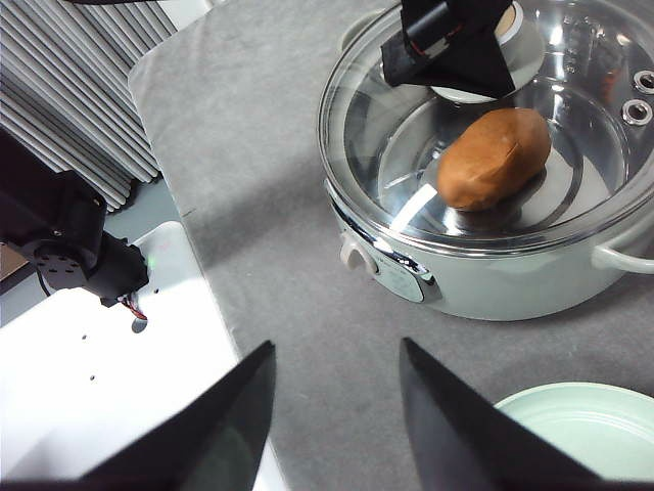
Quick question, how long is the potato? Around 0.091 m.
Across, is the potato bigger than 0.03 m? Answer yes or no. Yes.
